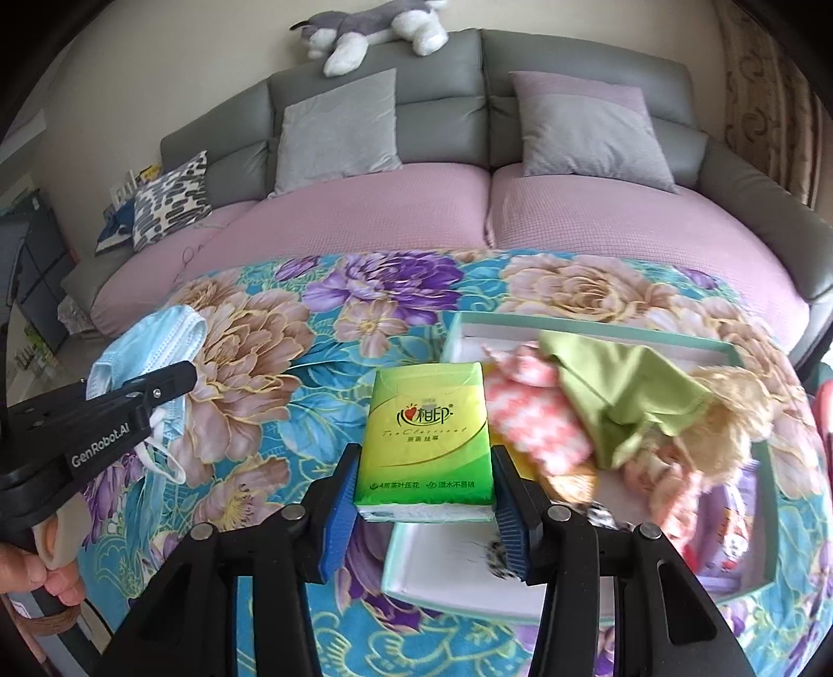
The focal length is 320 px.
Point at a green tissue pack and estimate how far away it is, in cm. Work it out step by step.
Location: (427, 437)
Edge pixels: (364, 435), (488, 434)
Size in the image = √((488 − 364)² + (435 − 434)²) = 124 px
Physical size ≈ 4.5 cm
Distance from the camera = focal length × physical size / size in the image = 320 × 4.5 / 124 = 11.6 cm
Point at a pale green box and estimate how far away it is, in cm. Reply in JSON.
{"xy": [468, 594], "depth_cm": 16.4}
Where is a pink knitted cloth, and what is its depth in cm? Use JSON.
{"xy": [536, 422], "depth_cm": 18.6}
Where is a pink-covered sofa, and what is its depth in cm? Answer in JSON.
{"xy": [364, 213], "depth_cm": 55.1}
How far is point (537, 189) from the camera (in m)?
0.557
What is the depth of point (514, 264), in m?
0.372
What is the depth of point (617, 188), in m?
0.527
